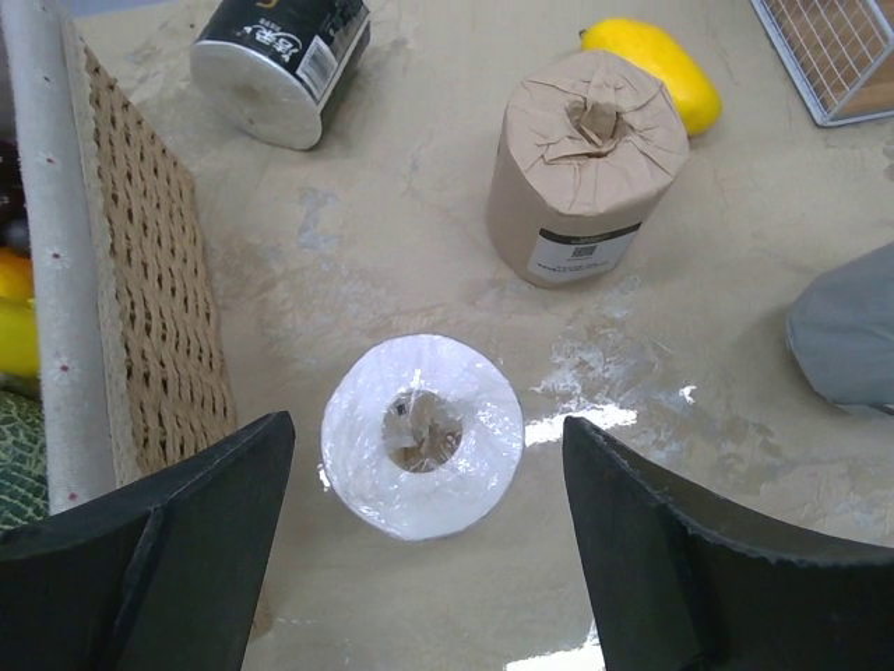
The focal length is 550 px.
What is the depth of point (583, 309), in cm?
39.2
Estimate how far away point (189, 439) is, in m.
0.290
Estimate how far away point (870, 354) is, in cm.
29.6
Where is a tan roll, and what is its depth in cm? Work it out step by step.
Location: (594, 146)
Edges: (509, 263), (638, 69)
Size in the image = √((638 - 509)² + (263 - 69)²) = 233 px
Physical size ≈ 14.4 cm
Distance from the camera = focal length × physical size / size in the image = 550 × 14.4 / 233 = 34.0 cm
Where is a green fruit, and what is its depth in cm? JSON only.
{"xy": [23, 443], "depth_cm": 19.3}
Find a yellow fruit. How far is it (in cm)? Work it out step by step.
Location: (20, 359)
Edges: (19, 302), (19, 375)
Size in the image = 375 - 302 = 73 px
Physical size ≈ 3.0 cm
Distance from the camera = focal length × physical size / size in the image = 550 × 3.0 / 73 = 22.6 cm
